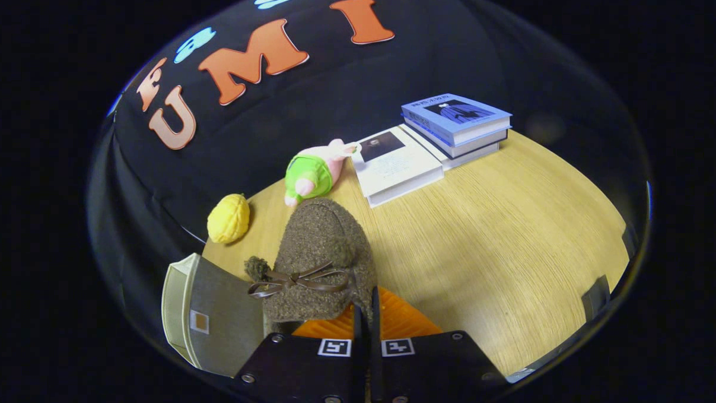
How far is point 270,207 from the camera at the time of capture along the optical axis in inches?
21.27

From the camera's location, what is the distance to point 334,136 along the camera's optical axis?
0.66 m

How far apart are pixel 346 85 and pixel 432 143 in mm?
382

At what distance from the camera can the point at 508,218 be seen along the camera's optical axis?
23.5 centimetres

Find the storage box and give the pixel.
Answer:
[211,313]

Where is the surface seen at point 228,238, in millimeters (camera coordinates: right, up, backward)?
(-382, -120, -468)

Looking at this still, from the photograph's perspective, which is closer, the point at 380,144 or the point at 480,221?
the point at 480,221

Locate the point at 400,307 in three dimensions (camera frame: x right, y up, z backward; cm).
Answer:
(2.6, -7.6, -10.3)

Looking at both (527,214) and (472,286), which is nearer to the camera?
(472,286)

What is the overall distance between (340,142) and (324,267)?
515 millimetres

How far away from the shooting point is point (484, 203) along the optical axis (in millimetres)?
272

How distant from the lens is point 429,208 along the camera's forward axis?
0.32m

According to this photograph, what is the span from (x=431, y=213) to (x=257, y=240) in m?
0.43

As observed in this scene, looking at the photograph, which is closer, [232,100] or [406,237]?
[406,237]

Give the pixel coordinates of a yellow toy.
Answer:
(228, 218)

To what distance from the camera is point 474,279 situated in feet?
0.66

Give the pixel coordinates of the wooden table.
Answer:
[505,235]

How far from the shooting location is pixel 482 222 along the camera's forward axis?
0.25 metres

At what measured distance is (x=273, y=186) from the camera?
62.8 cm

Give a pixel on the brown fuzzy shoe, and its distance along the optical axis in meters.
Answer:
(321, 256), 0.135 meters

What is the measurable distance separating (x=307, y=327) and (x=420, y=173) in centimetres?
32.1

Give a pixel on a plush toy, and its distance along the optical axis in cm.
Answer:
(312, 171), 39.3 cm
